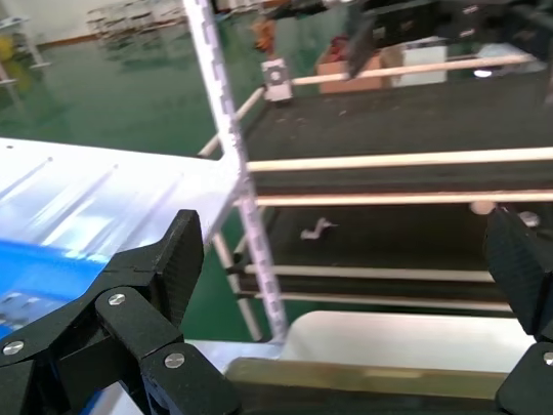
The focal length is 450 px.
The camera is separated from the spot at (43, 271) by 18.3 inches.
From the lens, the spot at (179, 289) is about 5.4 inches away.
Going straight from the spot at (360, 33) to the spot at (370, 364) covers 22.3 inches.
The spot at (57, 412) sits 4.1 inches from the camera.
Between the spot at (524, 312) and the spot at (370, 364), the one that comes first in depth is the spot at (524, 312).
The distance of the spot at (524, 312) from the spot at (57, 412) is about 4.9 inches.
